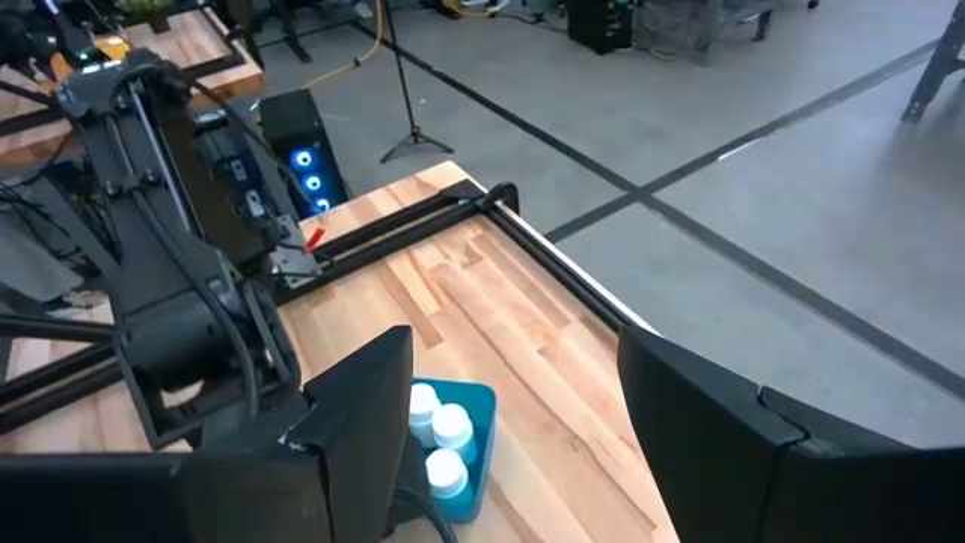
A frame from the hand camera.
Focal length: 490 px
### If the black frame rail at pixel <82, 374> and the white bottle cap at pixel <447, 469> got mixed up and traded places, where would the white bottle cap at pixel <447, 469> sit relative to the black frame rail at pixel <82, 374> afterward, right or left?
left

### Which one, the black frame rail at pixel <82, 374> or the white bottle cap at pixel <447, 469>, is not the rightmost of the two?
the black frame rail

